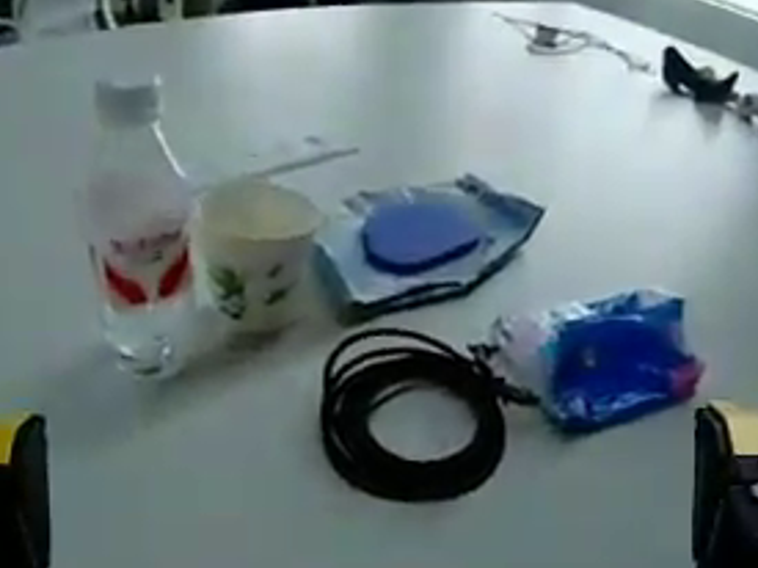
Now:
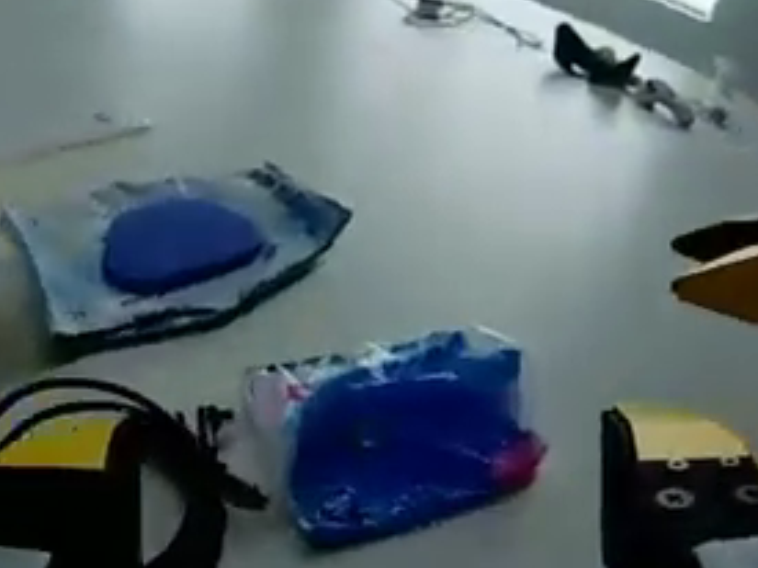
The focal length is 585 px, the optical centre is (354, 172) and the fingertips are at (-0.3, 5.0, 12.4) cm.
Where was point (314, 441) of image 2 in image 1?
[561, 359]
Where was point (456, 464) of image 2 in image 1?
[646, 378]
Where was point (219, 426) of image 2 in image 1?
[490, 355]
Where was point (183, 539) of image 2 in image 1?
[479, 436]
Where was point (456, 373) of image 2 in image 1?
[642, 316]
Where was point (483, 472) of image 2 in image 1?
[664, 384]
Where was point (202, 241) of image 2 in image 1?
[442, 232]
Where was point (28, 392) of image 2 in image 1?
[353, 341]
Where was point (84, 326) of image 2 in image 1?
[373, 296]
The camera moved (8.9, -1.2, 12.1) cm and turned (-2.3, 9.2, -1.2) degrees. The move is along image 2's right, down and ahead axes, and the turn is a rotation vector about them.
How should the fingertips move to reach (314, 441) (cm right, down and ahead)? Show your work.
In image 1: (561, 359)
Lens distortion: too large to triangulate
Depth by eye: about 23.8 cm
Right of the camera: about -1.8 cm
Down from the camera: about 11.9 cm
Offset = (right, down, depth) - fingertips = (-1.8, 11.9, 23.8) - (-0.3, 5.0, 12.4) = (-1.5, 6.9, 11.4) cm
Between the fingers? no
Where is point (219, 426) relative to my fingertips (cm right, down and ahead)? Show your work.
In image 1: (490, 355)
Lens distortion: too large to triangulate
Depth by eye: about 24.6 cm
Right of the camera: about -6.2 cm
Down from the camera: about 11.7 cm
Offset = (right, down, depth) - fingertips = (-6.2, 11.7, 24.6) - (-0.3, 5.0, 12.4) = (-5.9, 6.7, 12.2) cm
Between the fingers? no
